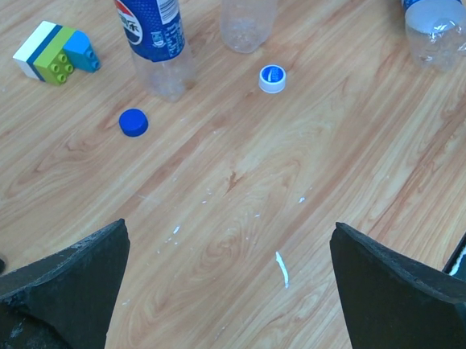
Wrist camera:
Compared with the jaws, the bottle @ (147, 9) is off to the left.
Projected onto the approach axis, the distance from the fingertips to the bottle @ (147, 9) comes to 22 cm.
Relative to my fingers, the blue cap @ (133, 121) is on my left.
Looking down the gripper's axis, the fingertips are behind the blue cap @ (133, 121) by 21 cm.
